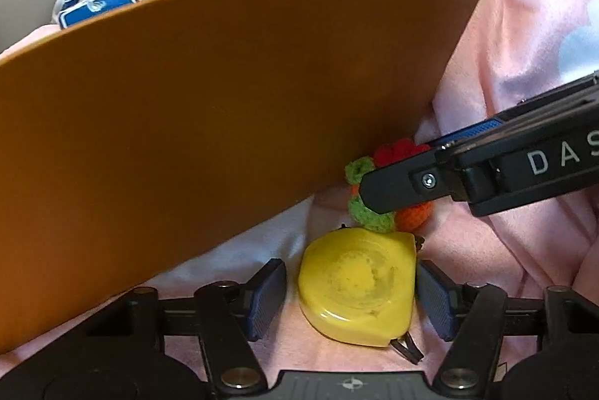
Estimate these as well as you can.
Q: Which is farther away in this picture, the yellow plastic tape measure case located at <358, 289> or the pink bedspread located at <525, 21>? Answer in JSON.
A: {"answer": "pink bedspread"}
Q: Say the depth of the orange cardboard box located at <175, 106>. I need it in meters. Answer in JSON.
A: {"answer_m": 0.089}
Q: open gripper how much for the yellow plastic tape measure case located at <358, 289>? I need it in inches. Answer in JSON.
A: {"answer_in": 1.8}
